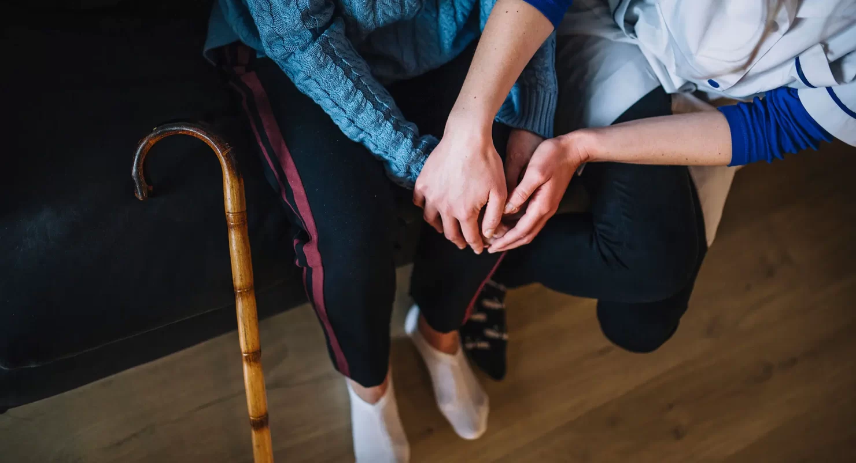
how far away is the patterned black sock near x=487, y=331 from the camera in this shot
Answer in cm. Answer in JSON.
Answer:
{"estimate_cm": 120.7}
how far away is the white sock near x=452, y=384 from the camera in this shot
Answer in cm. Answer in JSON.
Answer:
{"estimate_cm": 111.4}
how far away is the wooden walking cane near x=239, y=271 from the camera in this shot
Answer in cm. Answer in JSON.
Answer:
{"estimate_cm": 84.3}
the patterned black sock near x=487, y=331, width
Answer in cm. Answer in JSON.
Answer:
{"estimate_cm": 8.0}
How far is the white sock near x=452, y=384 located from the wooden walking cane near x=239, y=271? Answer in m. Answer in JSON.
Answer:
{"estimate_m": 0.419}
